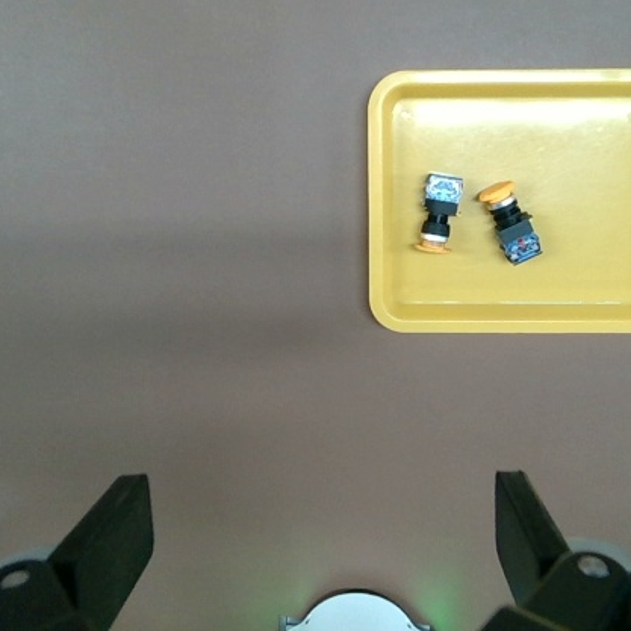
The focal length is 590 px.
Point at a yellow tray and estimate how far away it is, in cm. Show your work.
Position in the image: (603, 150)
Endpoints: (540, 71), (540, 332)
Apparent size = 332 - 71 = 261 px
True size ~ 26.4 cm
Depth = focal length * true size / apparent size = 590 * 26.4 / 261 = 59.7 cm
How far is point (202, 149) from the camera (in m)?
0.614
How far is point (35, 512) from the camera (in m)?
0.714
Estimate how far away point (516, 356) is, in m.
0.648
